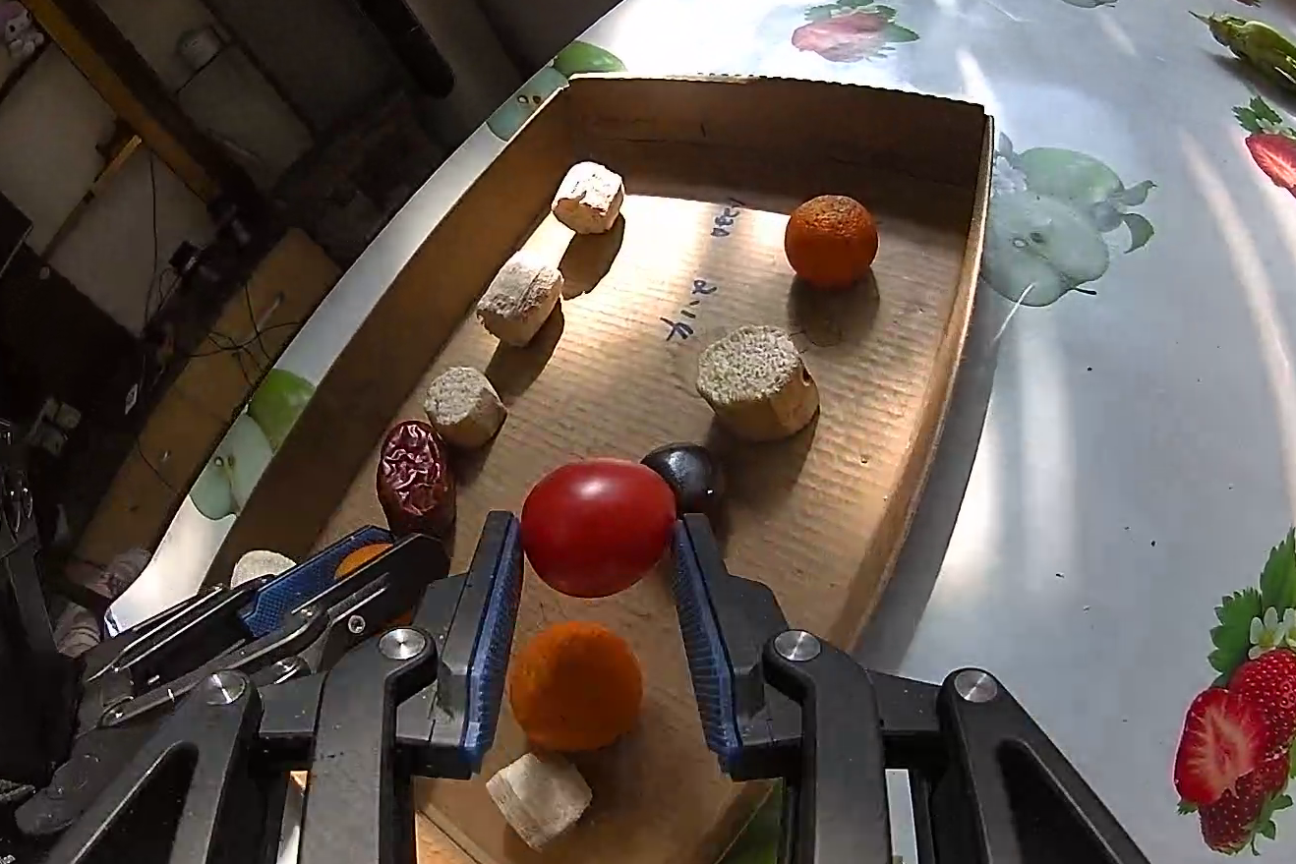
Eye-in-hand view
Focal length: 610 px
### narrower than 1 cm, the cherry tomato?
no

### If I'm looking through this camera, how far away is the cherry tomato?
11.1 cm

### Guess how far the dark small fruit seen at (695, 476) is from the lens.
15.8 cm

